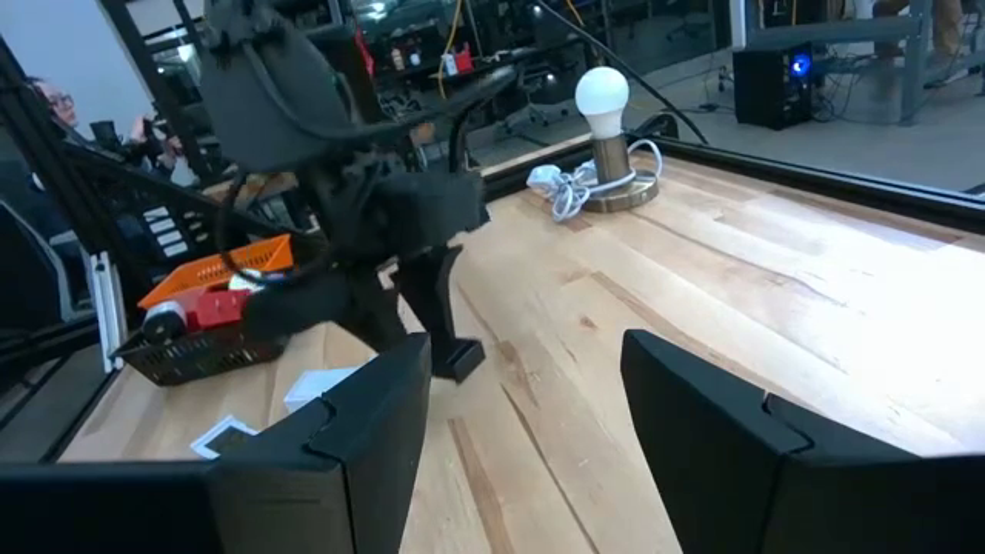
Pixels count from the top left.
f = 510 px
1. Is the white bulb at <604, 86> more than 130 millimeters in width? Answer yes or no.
No.
